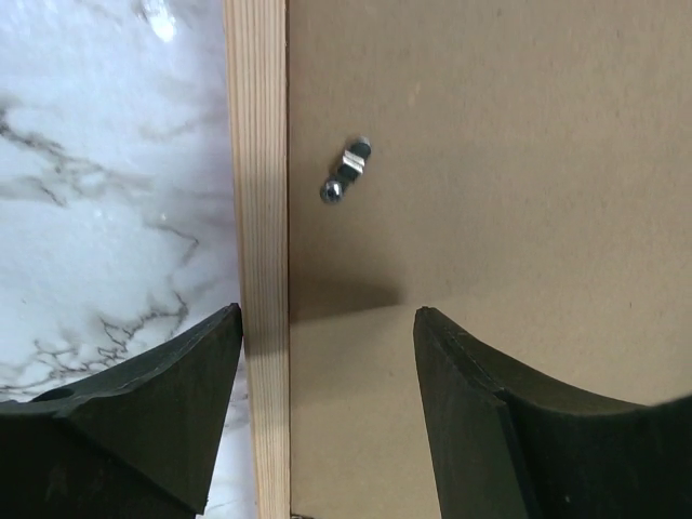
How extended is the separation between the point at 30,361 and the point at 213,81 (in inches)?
4.82

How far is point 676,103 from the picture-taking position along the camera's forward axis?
0.475 ft

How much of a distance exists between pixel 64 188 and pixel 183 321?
0.196 ft

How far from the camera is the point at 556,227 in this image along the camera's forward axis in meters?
0.16

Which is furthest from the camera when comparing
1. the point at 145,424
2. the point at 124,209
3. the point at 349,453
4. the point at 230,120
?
the point at 349,453

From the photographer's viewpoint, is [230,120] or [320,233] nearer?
[230,120]

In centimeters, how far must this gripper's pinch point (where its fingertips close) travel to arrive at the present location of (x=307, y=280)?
1.7

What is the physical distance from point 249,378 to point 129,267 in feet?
0.19

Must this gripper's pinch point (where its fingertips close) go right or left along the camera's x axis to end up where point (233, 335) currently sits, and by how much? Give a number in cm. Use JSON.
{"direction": "left", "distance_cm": 3.0}

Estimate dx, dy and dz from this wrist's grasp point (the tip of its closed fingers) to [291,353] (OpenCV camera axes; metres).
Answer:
(-0.017, 0.017, 0.022)

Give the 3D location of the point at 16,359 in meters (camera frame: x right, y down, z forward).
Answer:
(-0.122, 0.035, 0.153)

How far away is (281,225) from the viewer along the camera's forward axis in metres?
0.13

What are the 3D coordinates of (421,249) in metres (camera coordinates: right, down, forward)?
(0.027, -0.006, 0.157)

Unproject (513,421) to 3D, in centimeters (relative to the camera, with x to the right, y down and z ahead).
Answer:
(2.5, 2.4, 6.5)

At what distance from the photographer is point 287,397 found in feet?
0.54

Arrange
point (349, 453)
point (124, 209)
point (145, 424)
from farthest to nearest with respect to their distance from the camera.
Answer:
point (349, 453), point (124, 209), point (145, 424)

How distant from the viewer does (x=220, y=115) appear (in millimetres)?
128

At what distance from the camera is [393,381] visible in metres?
0.18

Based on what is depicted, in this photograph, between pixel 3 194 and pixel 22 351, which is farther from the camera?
pixel 22 351

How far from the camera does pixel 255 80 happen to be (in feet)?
0.37

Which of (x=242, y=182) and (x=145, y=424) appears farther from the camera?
(x=242, y=182)

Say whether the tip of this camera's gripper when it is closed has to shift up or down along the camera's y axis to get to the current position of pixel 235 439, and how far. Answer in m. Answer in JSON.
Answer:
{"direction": "down", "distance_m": 0.062}

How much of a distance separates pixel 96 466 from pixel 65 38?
11.0 cm

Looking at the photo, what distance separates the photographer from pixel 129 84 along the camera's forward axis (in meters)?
0.12

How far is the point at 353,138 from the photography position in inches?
5.31

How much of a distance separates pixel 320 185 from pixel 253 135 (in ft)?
0.10

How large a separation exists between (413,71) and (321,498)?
0.665 feet
